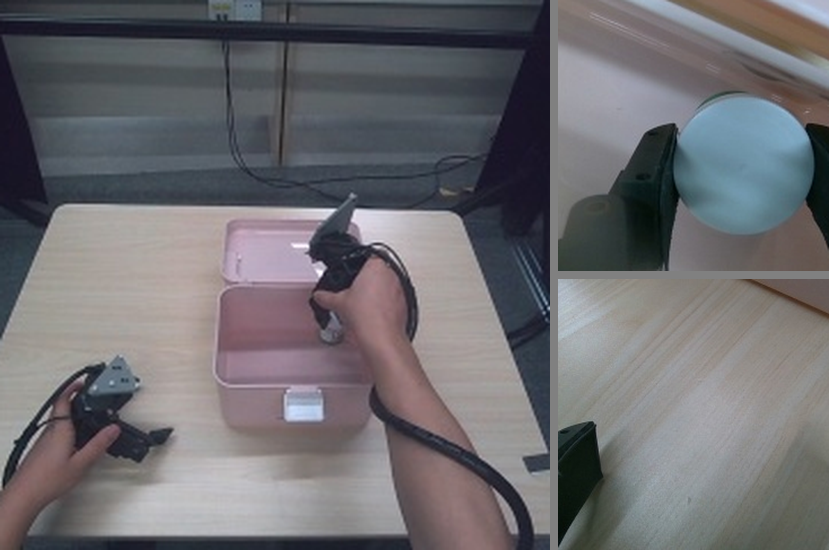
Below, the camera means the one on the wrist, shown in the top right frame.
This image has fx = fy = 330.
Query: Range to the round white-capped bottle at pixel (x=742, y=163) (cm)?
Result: 9.1 cm
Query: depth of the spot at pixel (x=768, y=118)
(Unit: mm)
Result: 90 mm
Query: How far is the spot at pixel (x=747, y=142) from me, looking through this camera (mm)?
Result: 90 mm
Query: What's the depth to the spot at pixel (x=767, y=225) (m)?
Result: 0.093 m
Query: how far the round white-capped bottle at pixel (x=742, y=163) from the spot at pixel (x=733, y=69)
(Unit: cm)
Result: 10.3 cm
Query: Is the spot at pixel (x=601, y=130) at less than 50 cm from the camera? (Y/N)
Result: Y
